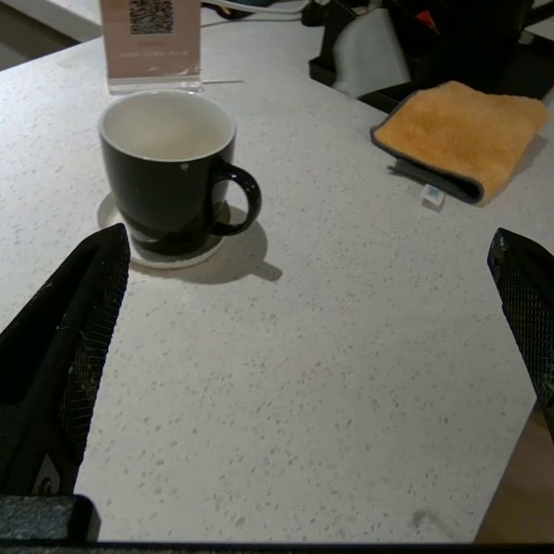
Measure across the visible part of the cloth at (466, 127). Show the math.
Actual size: about 13.0 cm
Endpoints: (410, 96), (522, 158)
Size in pixels = sqrt((522 - 410)^2 + (158 - 96)^2) = 128 px
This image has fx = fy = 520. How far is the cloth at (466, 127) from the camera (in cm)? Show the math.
Depth = focal length * actual size / size in pixels = 520 * 13.0 / 128 = 52.8 cm
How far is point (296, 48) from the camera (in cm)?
67.2
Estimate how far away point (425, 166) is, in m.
0.509
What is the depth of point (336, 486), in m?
0.296
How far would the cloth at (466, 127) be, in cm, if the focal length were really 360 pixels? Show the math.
Depth = focal length * actual size / size in pixels = 360 * 13.0 / 128 = 36.6 cm
